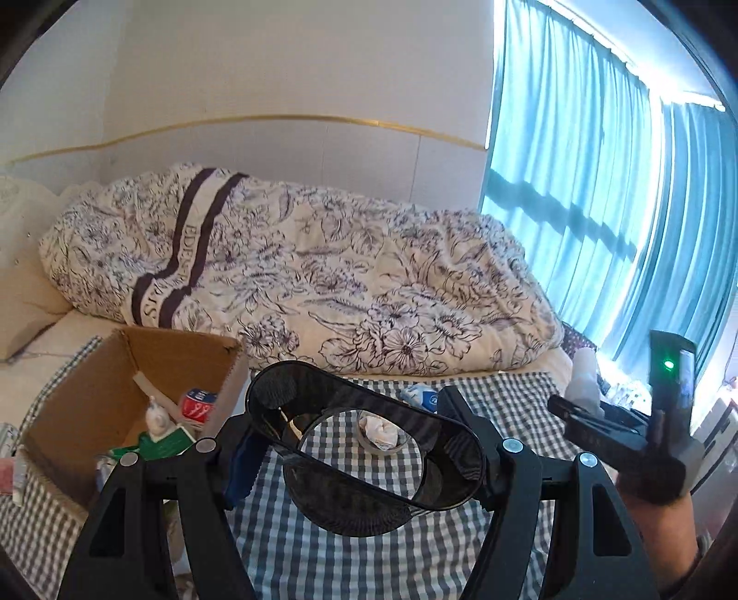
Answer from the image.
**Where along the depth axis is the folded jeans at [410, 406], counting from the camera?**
I can't see the folded jeans here.

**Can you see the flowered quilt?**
yes

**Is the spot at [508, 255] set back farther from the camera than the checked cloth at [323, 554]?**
yes

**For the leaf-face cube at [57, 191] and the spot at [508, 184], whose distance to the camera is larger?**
I can't tell, because I don't see any leaf-face cube.

